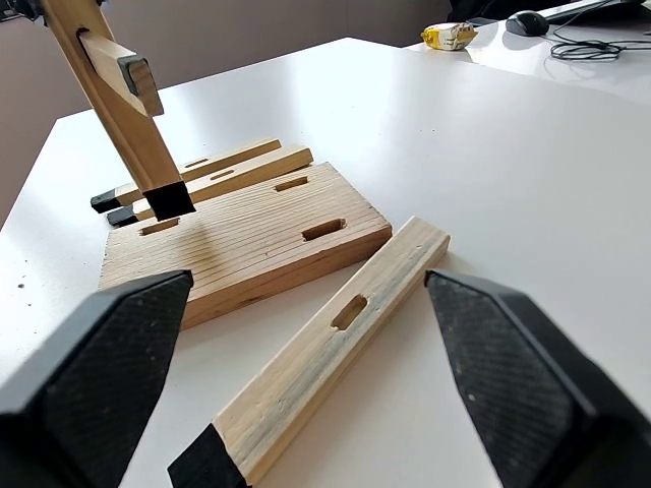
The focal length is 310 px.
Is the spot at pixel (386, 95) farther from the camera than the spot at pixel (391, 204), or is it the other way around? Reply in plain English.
The spot at pixel (386, 95), I'd say.
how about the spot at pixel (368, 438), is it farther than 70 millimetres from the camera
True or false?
true
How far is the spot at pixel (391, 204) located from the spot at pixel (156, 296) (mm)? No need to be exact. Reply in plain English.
Just about 262 millimetres.
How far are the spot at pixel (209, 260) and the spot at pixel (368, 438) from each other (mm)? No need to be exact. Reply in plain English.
I'd say 171 millimetres.
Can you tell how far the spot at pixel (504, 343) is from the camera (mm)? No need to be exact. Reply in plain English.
63 millimetres, roughly.
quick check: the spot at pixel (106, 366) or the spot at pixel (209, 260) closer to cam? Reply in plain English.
The spot at pixel (106, 366) is closer.
